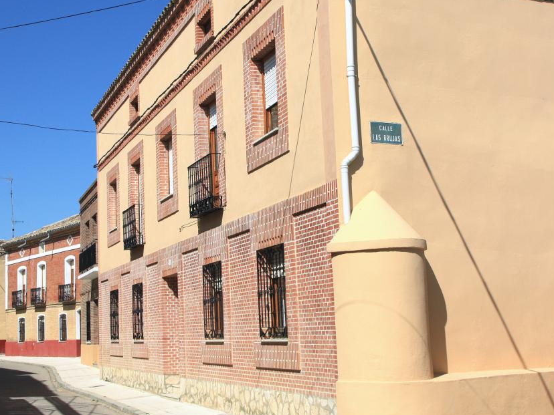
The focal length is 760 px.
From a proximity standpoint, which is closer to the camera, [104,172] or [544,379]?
[544,379]

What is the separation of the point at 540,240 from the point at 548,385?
198 cm

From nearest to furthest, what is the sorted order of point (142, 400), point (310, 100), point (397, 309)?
point (397, 309), point (310, 100), point (142, 400)

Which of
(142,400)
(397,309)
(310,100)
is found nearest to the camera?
(397,309)

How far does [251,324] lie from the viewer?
12.5 m

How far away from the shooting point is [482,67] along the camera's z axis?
10.7 meters

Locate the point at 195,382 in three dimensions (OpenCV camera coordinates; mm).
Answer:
(-1603, 3426, 14876)

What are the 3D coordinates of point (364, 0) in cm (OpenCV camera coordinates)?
(116, -275, 1009)

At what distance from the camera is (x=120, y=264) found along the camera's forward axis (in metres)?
21.0

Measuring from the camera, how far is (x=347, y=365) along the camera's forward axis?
30.7ft

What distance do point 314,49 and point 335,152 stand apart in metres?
1.68

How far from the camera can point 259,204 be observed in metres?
12.3

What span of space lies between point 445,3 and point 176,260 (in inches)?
323

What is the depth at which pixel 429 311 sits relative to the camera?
31.8 feet

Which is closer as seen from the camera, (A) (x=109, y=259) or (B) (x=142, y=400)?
(B) (x=142, y=400)

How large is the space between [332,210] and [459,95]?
240cm

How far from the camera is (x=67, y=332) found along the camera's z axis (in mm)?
41422

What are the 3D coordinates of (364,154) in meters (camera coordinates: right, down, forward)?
(1.12, -0.68, 9.75)

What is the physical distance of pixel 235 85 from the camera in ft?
43.4

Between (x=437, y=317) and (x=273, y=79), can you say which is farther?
(x=273, y=79)

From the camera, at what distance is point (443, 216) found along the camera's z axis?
10042 millimetres

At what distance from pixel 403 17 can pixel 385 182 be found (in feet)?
7.48

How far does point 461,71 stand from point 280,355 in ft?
16.0
